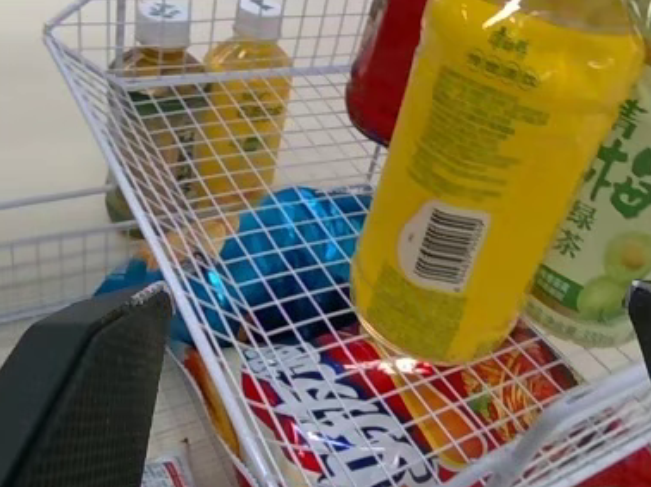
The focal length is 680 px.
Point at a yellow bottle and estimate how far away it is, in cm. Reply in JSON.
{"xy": [531, 52], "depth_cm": 16.2}
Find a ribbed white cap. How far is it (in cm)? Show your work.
Pixel: (259, 12)
Edges: (237, 16), (281, 20)
Apparent span = sqrt((281 - 237)**2 + (20 - 16)**2) = 44 px
True span ~ 2.6 cm
Distance from the camera = focal length * true span / apparent span = 680 * 2.6 / 44 = 40.2 cm
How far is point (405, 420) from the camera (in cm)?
27.3
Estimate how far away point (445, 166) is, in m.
0.18
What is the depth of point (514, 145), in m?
0.17
